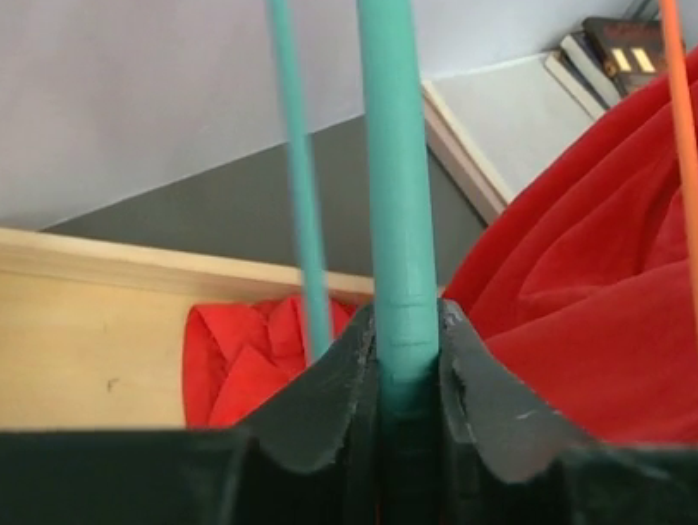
Prompt: For this photo, is the surface at (244, 217) or the surface at (143, 42) closer to the camera? Format: JSON
Response: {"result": "surface at (143, 42)"}

Prompt: which one closer to camera, the surface at (451, 245) or the surface at (155, 248)? Format: JSON
Response: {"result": "surface at (155, 248)"}

Prompt: Give the depth of the surface at (661, 195) relative to the camera. (Unit: millimeters) Format: JSON
Response: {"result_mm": 359}

Prompt: Tell me the distance from the viewpoint to the surface at (382, 145). (Unit: millimeters) Format: JSON
Response: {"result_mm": 113}

